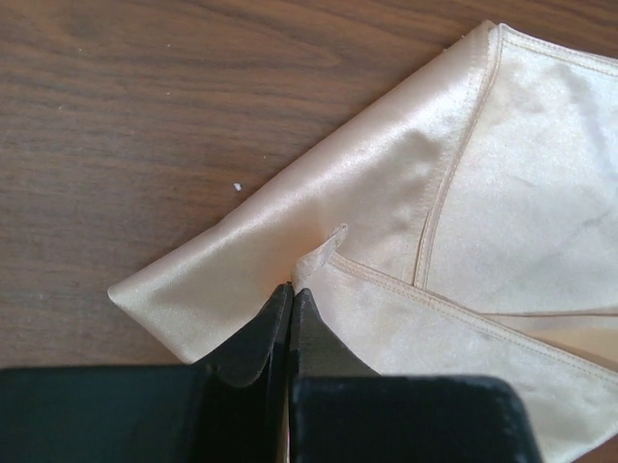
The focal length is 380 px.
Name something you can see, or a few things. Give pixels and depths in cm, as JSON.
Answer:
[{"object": "napkin", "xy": [521, 174], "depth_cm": 21.0}]

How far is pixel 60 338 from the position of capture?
0.18 meters

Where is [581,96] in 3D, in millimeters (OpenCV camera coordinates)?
(152, -79, 212)

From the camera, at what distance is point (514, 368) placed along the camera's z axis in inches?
8.68

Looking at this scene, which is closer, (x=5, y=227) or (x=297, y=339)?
(x=297, y=339)

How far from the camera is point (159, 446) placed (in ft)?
0.10

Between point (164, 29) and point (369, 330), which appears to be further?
point (369, 330)

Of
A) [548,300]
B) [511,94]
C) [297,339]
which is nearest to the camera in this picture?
[297,339]

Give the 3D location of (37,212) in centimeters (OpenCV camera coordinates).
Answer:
(-12.6, -1.0, 16.9)

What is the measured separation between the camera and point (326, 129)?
0.19m

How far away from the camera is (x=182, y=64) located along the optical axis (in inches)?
6.82

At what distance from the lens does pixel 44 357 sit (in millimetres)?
176

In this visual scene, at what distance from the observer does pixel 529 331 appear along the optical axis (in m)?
0.22

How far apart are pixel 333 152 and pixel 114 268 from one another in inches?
4.60

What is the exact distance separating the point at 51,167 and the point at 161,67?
0.221 ft

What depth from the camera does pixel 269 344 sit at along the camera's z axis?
0.09 m

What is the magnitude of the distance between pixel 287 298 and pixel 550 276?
0.18 metres

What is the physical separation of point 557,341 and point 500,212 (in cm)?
9.2
